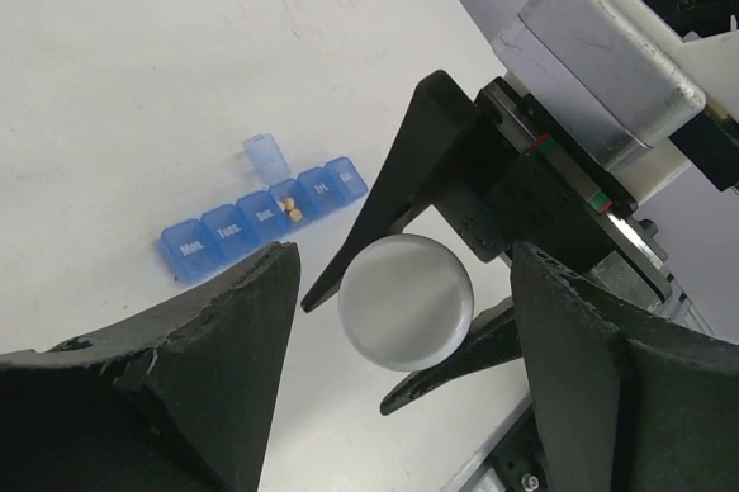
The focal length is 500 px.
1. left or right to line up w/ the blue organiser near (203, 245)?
Left.
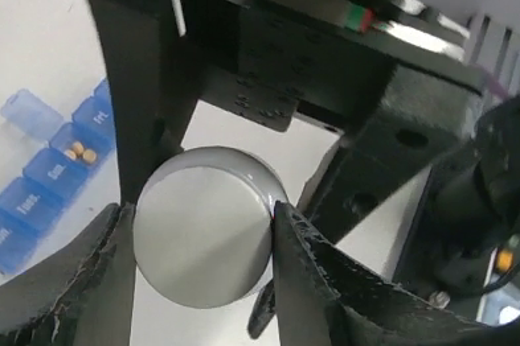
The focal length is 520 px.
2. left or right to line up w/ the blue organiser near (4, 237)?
Left.
